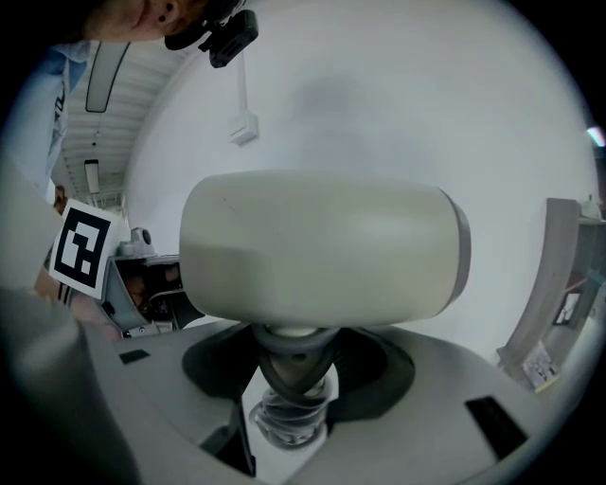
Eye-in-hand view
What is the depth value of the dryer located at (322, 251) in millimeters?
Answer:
47 mm from the camera.
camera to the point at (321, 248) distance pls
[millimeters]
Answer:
Close to 47 mm.
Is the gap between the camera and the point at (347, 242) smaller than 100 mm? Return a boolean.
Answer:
True
